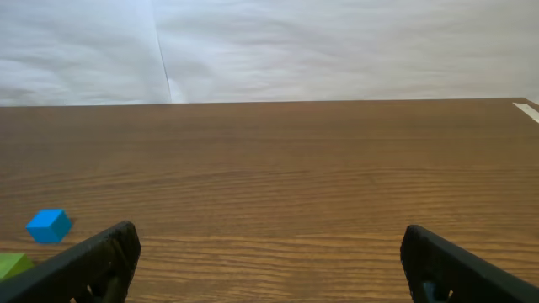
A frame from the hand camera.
**Question:** For the small green cube at (15, 262), give the up-or-down offset from the gripper's boresight in the wrist image. [m] Round it. Reply in plain English.
**Answer:** A correction of 0.14 m down.

**Question:** For the small blue cube at (49, 225), what's the left/right correction for the gripper? [m] Round it. Reply in plain English.
**Answer:** 0.24 m to the left.

**Question:** How far ahead of your fingertips is the small green cube at (15, 262), counting only the way the gripper faces? [m] Round it. Reply in plain English.
**Answer:** The small green cube at (15, 262): 0.10 m.

**Question:** gripper to the small green cube at (15, 262): go left or go right? Reply in plain English.
**Answer:** Left, no doubt.

**Question:** Along the line the hand is pointing, how far ahead of the fingertips does the small blue cube at (49, 225) lie? [m] Round it. Reply in plain English.
**Answer:** The small blue cube at (49, 225): 0.15 m.

